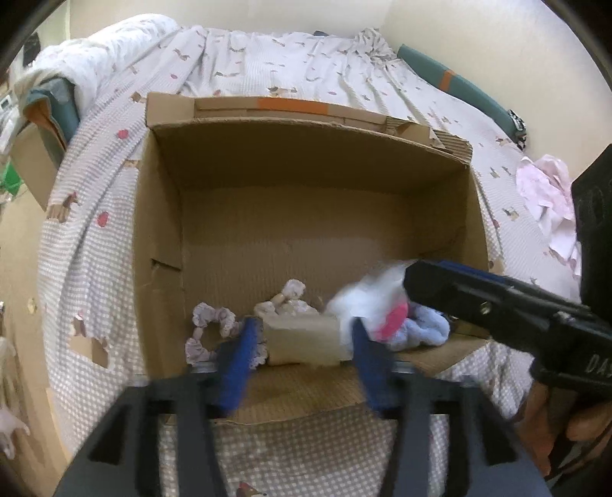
closest to lens, the small pale knotted cloth at <287, 298> or point <325, 295>	the small pale knotted cloth at <287, 298>
depth to the light blue cloth at <428, 329>	7 inches
closer: the open cardboard box at <314, 214> or the frilly scrunchie at <209, 329>	the frilly scrunchie
farther item, point <371, 72> vs point <262, 454>	point <371, 72>
depth to point <178, 133>	5 inches
depth of point <339, 447>	7 inches
